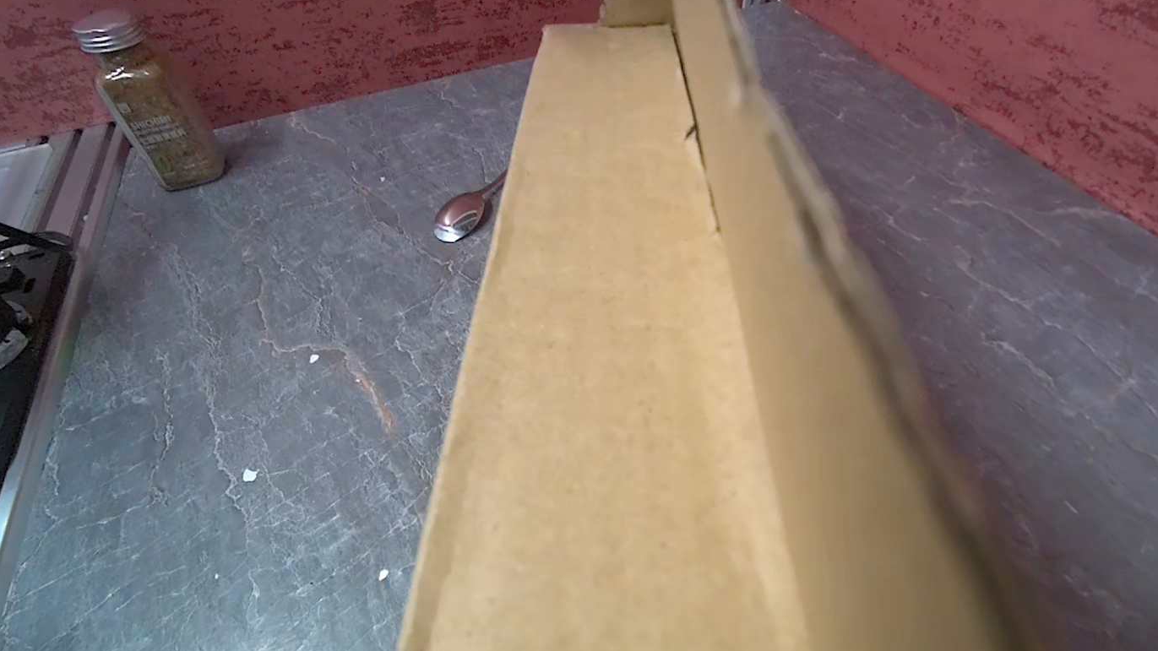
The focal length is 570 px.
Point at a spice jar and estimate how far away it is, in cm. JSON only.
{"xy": [159, 116], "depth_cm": 44.3}
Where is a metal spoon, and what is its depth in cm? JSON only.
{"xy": [463, 214], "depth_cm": 43.7}
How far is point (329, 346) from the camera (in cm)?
36.6
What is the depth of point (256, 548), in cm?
28.4
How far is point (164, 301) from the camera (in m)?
0.400
